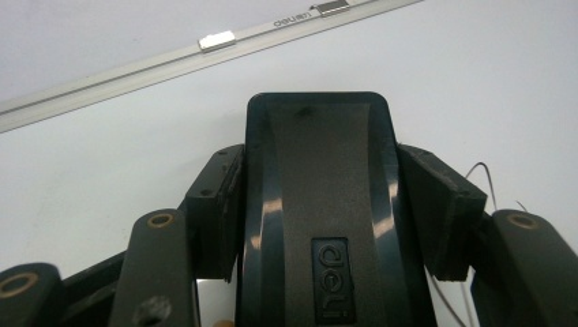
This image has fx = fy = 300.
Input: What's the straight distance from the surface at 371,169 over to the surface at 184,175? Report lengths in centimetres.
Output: Just about 7.8 cm.
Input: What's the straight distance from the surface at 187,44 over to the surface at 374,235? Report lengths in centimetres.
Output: Just about 15.4 cm.
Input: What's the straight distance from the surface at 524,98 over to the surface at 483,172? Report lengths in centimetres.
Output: Just about 5.6 cm.
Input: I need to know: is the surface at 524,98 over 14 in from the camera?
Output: no
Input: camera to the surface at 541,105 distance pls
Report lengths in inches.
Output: 5.8 in or so.
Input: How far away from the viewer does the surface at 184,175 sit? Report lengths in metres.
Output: Looks like 0.123 m.
